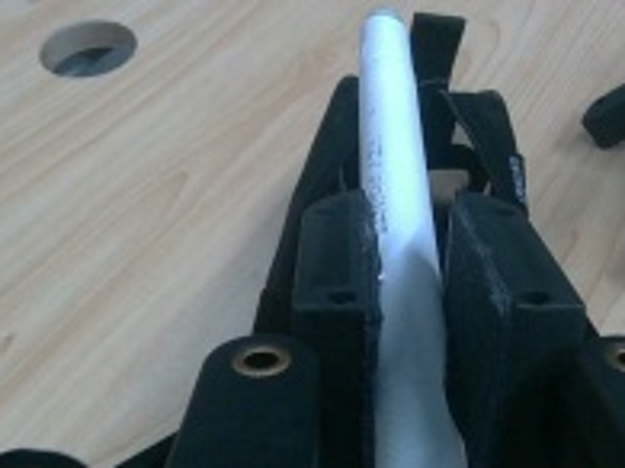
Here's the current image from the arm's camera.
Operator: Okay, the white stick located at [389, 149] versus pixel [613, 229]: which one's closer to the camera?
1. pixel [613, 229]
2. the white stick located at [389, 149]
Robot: 2
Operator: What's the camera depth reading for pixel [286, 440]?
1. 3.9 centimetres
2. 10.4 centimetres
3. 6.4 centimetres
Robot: 3
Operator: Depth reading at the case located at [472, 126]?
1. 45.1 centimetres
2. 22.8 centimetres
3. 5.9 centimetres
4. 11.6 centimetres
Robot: 2
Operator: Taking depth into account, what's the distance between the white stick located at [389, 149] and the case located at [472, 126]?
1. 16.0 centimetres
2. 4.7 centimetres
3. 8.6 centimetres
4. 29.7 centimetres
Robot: 3
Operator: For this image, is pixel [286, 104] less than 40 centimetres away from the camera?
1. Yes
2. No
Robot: 1
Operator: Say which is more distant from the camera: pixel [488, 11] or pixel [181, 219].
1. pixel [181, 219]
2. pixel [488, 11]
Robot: 2
